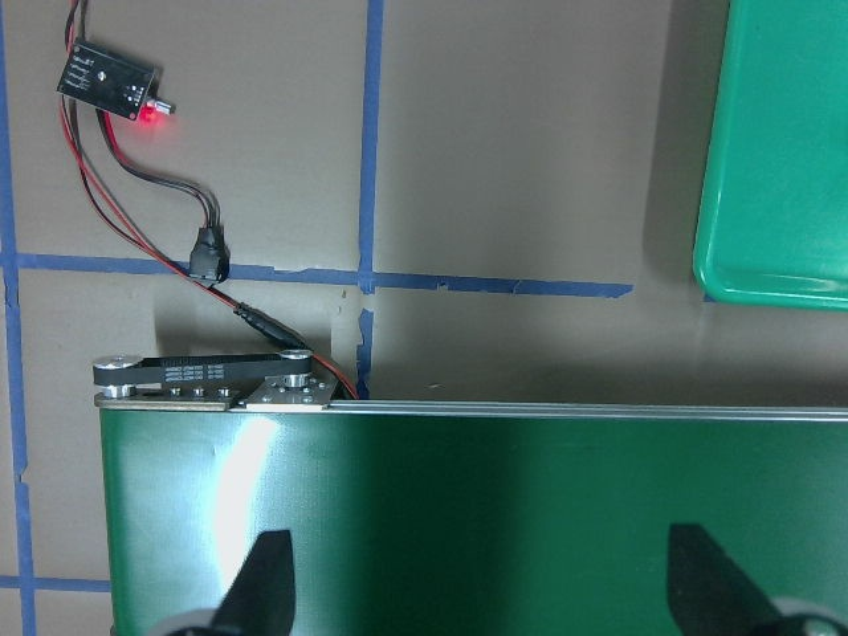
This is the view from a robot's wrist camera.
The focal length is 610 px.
### Tell me the sideways distance I'd have to cover to line up with the green tray at pixel <773, 225>. [cm]
Right 22.4 cm.

### How far do you have to raise or lower the gripper, in its own frame, to point straight at the green tray at pixel <773, 225>? [cm]
Up 9.2 cm.

